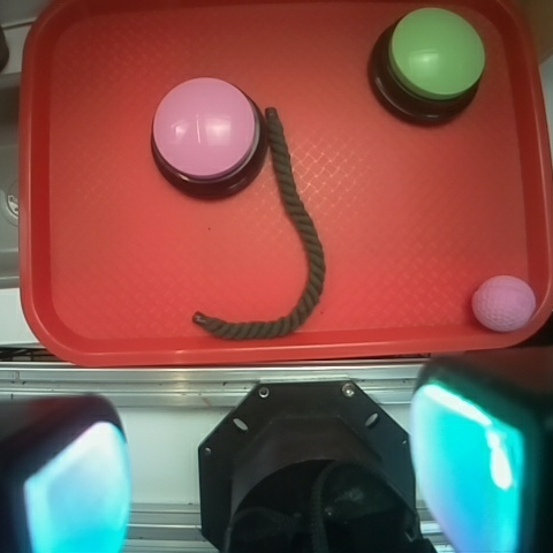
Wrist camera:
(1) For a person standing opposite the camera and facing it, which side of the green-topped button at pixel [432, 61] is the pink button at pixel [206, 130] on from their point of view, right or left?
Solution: Right.
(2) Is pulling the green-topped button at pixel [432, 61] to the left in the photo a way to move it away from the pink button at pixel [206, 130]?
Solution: No.
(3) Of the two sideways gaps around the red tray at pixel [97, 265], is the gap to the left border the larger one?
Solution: No.
